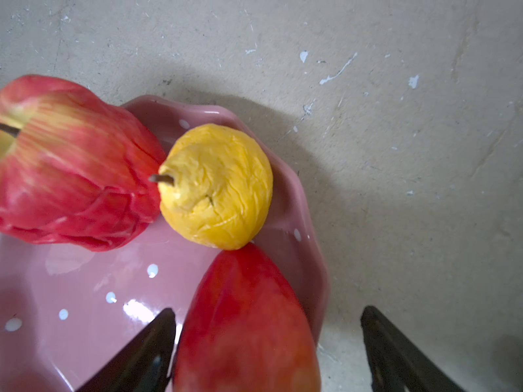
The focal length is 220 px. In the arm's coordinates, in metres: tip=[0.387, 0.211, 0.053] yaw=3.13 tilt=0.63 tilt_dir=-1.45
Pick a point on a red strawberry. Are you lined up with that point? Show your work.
Red strawberry: pixel (245, 323)
Where the gripper would land if lowered straight down: (267, 321)
Error right in the image ≈ -0.006 m
Error up in the image ≈ 0.004 m
Image right, in the arm's axes = (cos(yaw), sin(yaw)) = (cos(3.13), sin(3.13)) = (-1.000, 0.012)
Image up, in the arm's axes = (-sin(yaw), cos(yaw)) = (-0.012, -1.000)
Move = error right * image right + error up * image up = -0.006 * (-1.000, 0.012) + 0.004 * (-0.012, -1.000) = (0.006, -0.004) m
Target = tip + move = (0.387, 0.211) + (0.006, -0.004) = (0.393, 0.207) m
Length of the move = sqrt(0.006^2 + (-0.004)^2) = 0.007 m
Lined up (within 0.02 m)? 0.007 < 0.02, so yes
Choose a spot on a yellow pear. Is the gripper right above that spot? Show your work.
Yellow pear: pixel (218, 187)
Where the gripper would land if lowered straight down: (267, 321)
Error right in the image ≈ -0.017 m
Error up in the image ≈ 0.050 m
Image right, in the arm's axes = (cos(yaw), sin(yaw)) = (cos(3.13), sin(3.13)) = (-1.000, 0.012)
Image up, in the arm's axes = (-sin(yaw), cos(yaw)) = (-0.012, -1.000)
Move = error right * image right + error up * image up = -0.017 * (-1.000, 0.012) + 0.050 * (-0.012, -1.000) = (0.016, -0.050) m
Target = tip + move = (0.387, 0.211) + (0.016, -0.050) = (0.403, 0.161) m
Length of the move = sqrt(0.016^2 + (-0.050)^2) = 0.052 m
Lined up (within 0.02 m)? 0.052 >= 0.02, so no
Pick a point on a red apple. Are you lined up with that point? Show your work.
Red apple: pixel (55, 163)
Where the gripper would land if lowered straight down: (267, 321)
Error right in the image ≈ -0.068 m
Error up in the image ≈ 0.055 m
Image right, in the arm's axes = (cos(yaw), sin(yaw)) = (cos(3.13), sin(3.13)) = (-1.000, 0.012)
Image up, in the arm's axes = (-sin(yaw), cos(yaw)) = (-0.012, -1.000)
Move = error right * image right + error up * image up = -0.068 * (-1.000, 0.012) + 0.055 * (-0.012, -1.000) = (0.067, -0.056) m
Target = tip + move = (0.387, 0.211) + (0.067, -0.056) = (0.454, 0.155) m
Length of the move = sqrt(0.067^2 + (-0.056)^2) = 0.087 m
Lined up (within 0.02 m)? 0.087 >= 0.02, so no
